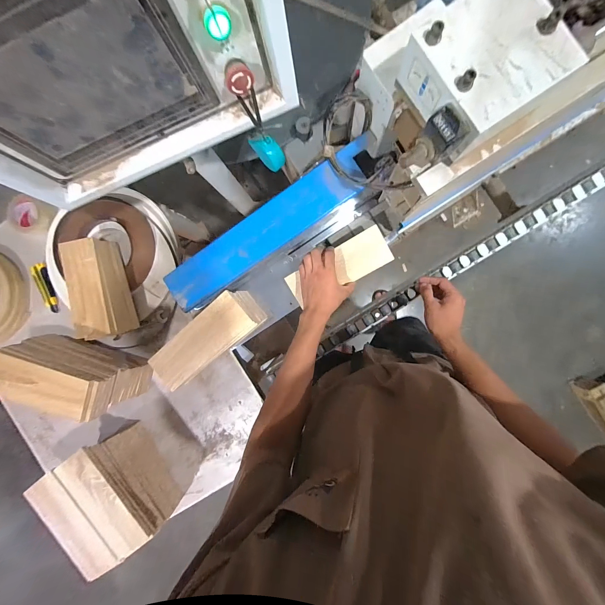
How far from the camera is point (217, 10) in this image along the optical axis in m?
0.292

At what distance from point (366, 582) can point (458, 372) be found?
1.351 feet

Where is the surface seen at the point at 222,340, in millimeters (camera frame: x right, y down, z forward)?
(-179, 86, 610)

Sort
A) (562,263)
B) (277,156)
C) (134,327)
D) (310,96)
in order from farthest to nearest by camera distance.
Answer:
(562,263)
(134,327)
(310,96)
(277,156)

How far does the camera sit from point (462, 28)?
0.343 meters

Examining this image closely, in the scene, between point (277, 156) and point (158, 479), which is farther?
point (158, 479)

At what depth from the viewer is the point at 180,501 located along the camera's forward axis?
2.513 feet

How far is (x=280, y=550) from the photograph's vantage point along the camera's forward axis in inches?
9.91

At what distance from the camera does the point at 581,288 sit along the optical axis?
4.836ft

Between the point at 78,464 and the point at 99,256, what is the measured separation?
0.473m

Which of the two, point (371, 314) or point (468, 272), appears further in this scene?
point (468, 272)

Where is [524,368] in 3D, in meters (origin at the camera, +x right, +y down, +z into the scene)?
(1.283, 0.382, 1.576)

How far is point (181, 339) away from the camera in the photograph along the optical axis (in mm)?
618

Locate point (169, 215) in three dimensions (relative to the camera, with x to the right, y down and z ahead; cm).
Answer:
(-51.3, -33.5, 105.5)

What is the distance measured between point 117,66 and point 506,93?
0.465 m

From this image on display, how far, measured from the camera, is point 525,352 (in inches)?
61.92

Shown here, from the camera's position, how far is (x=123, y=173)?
0.460 m

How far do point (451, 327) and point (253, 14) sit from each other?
22.38 inches

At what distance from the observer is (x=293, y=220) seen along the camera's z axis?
621 mm

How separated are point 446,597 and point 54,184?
0.677m

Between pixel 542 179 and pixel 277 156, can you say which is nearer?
pixel 277 156

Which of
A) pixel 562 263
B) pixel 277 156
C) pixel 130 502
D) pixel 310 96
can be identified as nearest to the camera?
pixel 277 156

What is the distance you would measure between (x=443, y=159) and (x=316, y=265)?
29.7 centimetres
